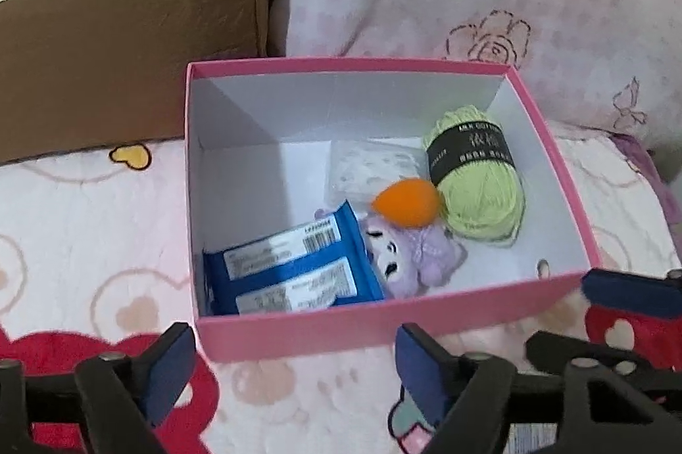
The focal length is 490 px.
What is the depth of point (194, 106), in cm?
39.7
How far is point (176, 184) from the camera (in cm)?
43.4
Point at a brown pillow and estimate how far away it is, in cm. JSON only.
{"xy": [8, 10], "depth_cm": 31.3}
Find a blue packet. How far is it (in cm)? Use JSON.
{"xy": [291, 272], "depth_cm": 37.2}
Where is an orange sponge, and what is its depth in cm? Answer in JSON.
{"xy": [408, 202], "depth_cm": 38.0}
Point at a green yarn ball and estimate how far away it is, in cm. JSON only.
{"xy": [479, 188], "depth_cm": 38.4}
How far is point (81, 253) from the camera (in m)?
0.392
